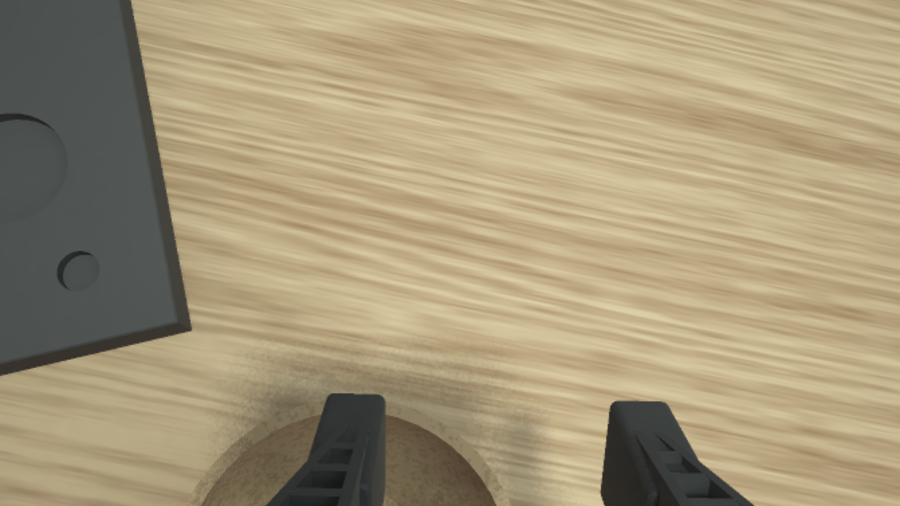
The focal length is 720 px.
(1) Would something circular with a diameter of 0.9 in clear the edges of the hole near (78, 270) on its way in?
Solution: No.
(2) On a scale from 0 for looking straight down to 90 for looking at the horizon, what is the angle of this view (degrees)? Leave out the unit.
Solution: 15
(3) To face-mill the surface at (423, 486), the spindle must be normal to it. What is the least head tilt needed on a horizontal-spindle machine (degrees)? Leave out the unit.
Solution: 38
